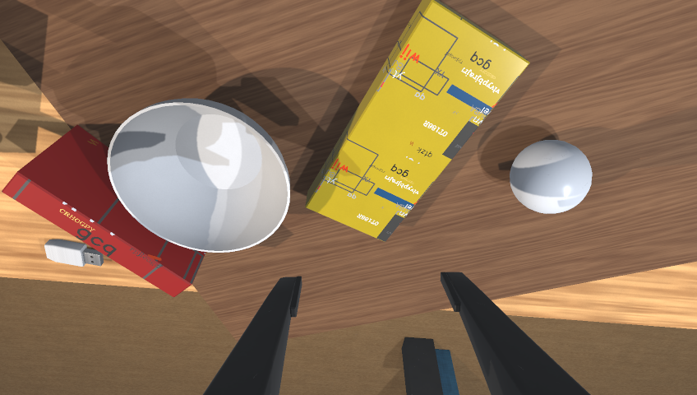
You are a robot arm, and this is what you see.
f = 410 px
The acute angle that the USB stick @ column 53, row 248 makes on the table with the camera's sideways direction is 15°.
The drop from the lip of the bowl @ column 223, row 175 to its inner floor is 0.04 m.
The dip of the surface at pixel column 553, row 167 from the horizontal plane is 50°.
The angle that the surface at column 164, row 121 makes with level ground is 51°.
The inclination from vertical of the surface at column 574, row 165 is 40°.
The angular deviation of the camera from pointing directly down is 36°.
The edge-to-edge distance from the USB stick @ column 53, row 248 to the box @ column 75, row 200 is 0.06 m.
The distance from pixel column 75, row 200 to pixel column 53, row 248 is 0.11 m.
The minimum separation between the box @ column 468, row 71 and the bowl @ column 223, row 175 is 0.02 m.
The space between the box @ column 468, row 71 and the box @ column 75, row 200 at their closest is 0.07 m.
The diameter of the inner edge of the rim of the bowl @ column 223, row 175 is 0.09 m.
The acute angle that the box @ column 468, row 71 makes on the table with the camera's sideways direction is 61°.
